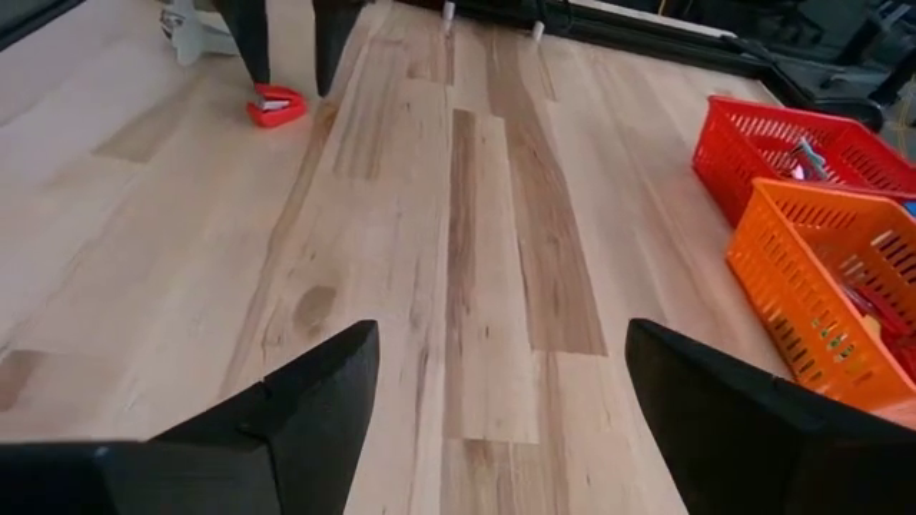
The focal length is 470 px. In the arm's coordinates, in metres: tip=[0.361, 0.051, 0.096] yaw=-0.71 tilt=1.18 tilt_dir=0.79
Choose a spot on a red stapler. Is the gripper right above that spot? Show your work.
Red stapler: at (278, 108)
Spot straight below the gripper: (448, 498)
Gap right in the image ≈ -0.132 m
Gap up in the image ≈ 0.235 m
Image right, in the arm's axes = (cos(yaw), sin(yaw)) = (cos(-0.71), sin(-0.71)) = (0.758, -0.652)
Image up, in the arm's axes = (-sin(yaw), cos(yaw)) = (0.652, 0.758)
Move = gap right × image right + gap up × image up = -0.132 × (0.758, -0.652) + 0.235 × (0.652, 0.758) = (0.053, 0.264) m
New position = tip + move = (0.361, 0.051) + (0.053, 0.264) = (0.414, 0.315) m
Distance to move = √(0.053² + 0.264²) = 0.269 m
Lined up (within 0.02 m)? 0.269 ≥ 0.02, so no
